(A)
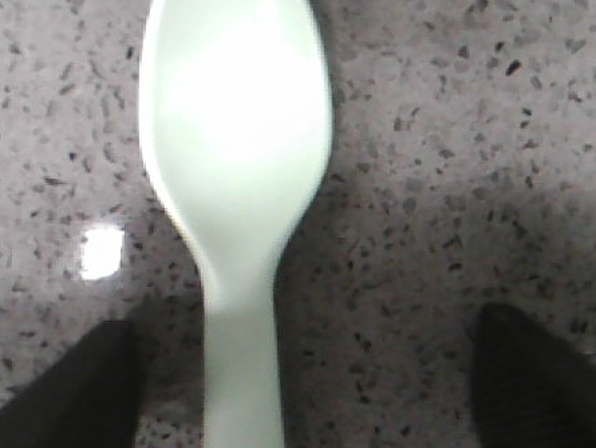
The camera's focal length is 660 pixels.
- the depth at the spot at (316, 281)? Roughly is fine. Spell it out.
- Twelve centimetres
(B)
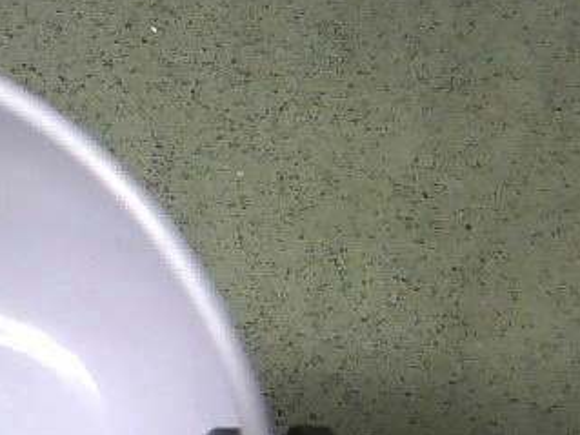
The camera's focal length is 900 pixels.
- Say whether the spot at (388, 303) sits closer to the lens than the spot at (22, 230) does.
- No
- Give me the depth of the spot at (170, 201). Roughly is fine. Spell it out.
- Forty-five centimetres
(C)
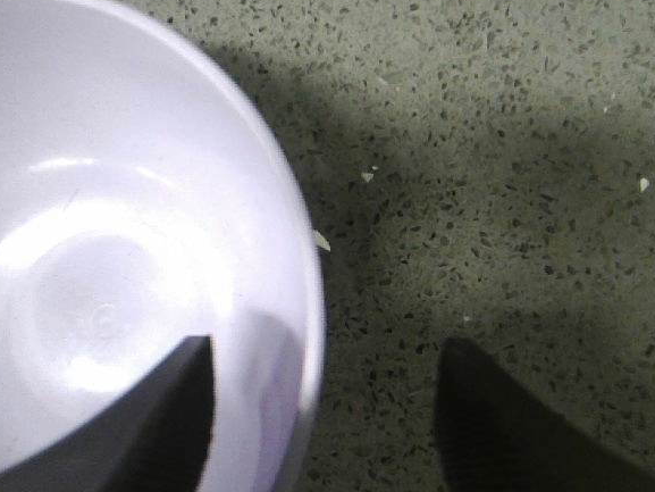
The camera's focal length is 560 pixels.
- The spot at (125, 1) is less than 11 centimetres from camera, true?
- No
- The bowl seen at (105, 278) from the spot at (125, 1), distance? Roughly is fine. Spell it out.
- Nine centimetres
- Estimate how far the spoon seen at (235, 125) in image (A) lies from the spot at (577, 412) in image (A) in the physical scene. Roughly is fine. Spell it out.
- Seven centimetres
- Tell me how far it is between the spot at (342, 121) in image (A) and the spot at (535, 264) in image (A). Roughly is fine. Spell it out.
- Four centimetres
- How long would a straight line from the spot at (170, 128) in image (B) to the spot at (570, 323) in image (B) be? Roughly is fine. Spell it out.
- Twenty-two centimetres
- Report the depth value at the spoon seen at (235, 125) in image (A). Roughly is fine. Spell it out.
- Eleven centimetres
